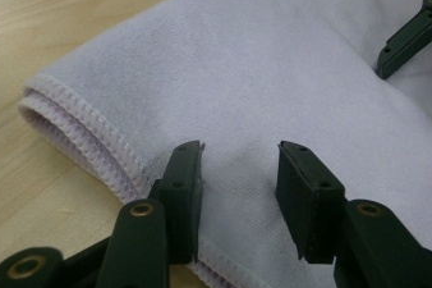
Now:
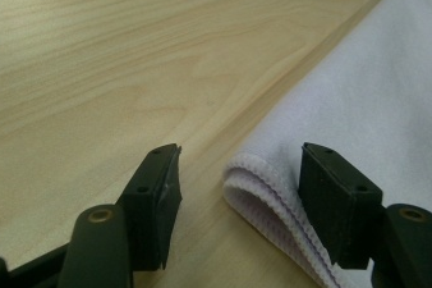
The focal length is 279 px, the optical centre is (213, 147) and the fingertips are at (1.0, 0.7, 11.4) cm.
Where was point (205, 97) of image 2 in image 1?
[100, 33]
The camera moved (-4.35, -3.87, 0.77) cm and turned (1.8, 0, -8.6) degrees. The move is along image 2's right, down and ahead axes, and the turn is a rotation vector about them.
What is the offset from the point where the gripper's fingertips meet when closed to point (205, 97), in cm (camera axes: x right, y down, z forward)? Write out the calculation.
Match in image 1: (100, 33)
Lens distortion: small
With the camera's turn undone = (100, 33) rotated by (-1.8, 0, 8.6) degrees = (119, 28)
Shift in x = 119 - 205 = -86 px
Pixels from centre = 119 - 213 = -94 px
Depth = (focal length · move right - pixels from centre · move ahead) / shift = (279 · (-4.35) - (-94) · 0.77) / (-86) = (-1213.65 - (-72.38)) / (-86) = -1141.27 / (-86) = 13.3 cm
Right of the camera = (x - centre x) · depth / focal length = (205 - 213) · 13.3 / 279 = -0.4 cm
Down from the camera = (y - centre y) · depth / focal length = (97 - 147) · 13.3 / 279 = -2.4 cm
From the fingertips = (right, down, depth) - fingertips = (-0.4, -2.4, 13.3) - (1.0, 0.7, 11.4) = (-1.4, -3.1, 1.9) cm
If I closed now, would that point be between the fingertips? no
